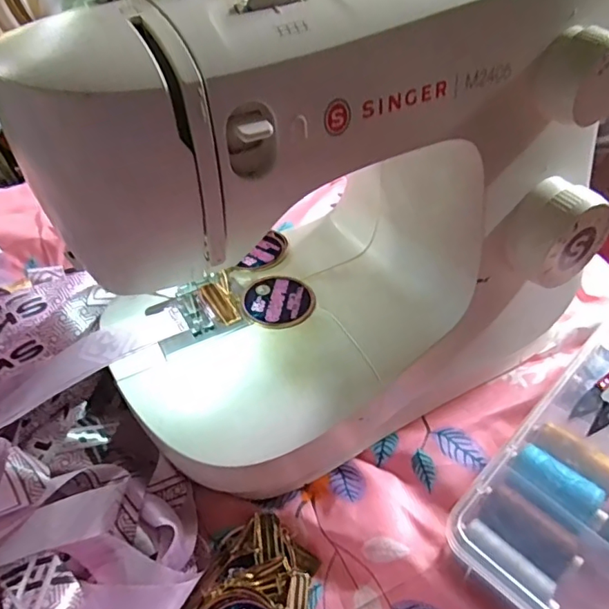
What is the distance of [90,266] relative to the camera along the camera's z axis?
268mm

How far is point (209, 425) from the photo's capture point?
30.0 cm

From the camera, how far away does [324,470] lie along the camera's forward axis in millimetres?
357

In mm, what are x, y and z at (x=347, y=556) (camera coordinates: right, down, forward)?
(27, 155, 319)

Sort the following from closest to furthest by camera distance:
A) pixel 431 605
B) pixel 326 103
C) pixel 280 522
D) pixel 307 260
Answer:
pixel 326 103
pixel 431 605
pixel 280 522
pixel 307 260

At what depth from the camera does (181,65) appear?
7.77 inches

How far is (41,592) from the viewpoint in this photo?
260 millimetres

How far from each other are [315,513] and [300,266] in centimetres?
17.5

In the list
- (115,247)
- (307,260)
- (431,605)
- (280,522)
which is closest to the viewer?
(115,247)

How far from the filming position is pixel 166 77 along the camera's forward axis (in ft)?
0.64

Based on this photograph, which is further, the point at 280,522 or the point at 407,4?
the point at 280,522

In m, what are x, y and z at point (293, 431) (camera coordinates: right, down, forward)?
(-0.007, 0.075, 0.308)

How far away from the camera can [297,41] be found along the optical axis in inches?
8.45

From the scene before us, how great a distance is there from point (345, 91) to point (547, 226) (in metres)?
0.17

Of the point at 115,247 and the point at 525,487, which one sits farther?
the point at 525,487

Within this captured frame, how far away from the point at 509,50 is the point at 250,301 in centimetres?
21.6

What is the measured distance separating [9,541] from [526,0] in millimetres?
396

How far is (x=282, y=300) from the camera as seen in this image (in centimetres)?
36.3

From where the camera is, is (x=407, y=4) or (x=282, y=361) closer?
(x=407, y=4)

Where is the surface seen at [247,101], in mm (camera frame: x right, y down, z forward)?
(-23, -83, 212)

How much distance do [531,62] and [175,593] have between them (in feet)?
1.16

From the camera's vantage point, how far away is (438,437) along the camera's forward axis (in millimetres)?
367

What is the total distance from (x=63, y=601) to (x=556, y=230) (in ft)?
1.13
